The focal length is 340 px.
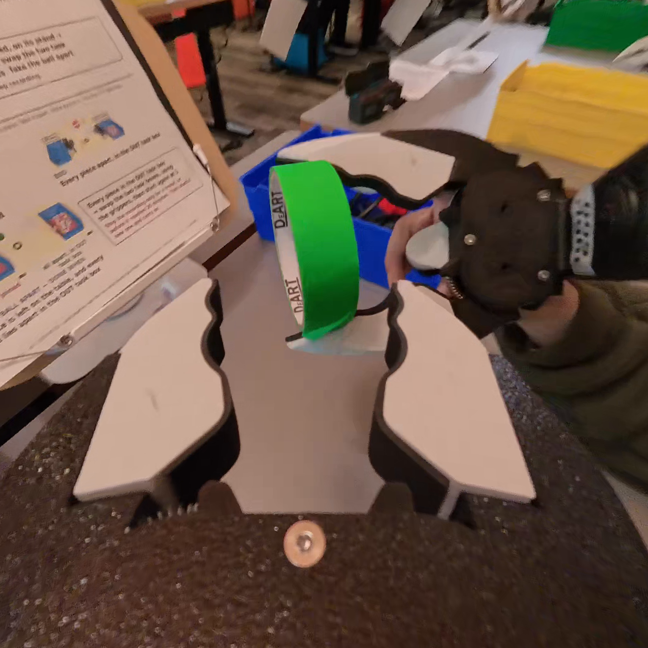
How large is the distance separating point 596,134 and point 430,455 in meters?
0.803

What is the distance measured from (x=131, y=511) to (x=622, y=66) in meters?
1.518

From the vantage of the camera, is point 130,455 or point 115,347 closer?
point 130,455

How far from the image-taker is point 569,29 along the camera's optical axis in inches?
44.89

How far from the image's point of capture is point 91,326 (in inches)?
11.50

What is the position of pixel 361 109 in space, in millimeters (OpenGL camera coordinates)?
(78, 467, -726)

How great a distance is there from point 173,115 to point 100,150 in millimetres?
95

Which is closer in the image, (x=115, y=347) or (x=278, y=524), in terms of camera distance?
(x=278, y=524)

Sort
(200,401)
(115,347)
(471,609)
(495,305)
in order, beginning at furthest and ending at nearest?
(115,347) → (495,305) → (200,401) → (471,609)

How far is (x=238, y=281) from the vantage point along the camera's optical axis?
47.4 centimetres

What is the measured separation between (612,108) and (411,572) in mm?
810

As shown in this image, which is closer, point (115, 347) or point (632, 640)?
point (632, 640)

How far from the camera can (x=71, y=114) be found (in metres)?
0.279

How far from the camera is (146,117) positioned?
0.329 meters

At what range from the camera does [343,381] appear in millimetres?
383

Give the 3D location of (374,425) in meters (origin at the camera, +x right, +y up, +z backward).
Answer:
(0.011, -0.023, -0.079)

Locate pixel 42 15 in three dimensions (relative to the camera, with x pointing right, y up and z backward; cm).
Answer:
(-23.3, 25.5, -26.0)

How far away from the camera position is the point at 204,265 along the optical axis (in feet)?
1.620

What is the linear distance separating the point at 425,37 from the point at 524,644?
204.10 inches

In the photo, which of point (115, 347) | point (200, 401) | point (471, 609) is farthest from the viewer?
point (115, 347)

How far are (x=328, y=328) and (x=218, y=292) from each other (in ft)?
0.216

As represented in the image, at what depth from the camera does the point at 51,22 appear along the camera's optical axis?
264mm

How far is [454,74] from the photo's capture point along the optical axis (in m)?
0.993
